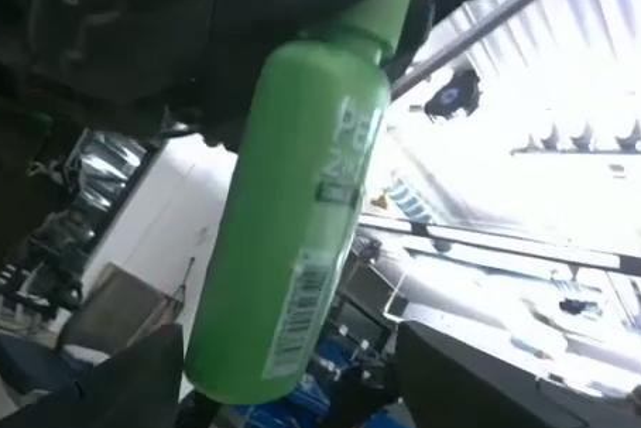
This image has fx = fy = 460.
Centering the claw on the green bottle at 322,95 means moving it 0.1 inches right and 2.1 inches up.
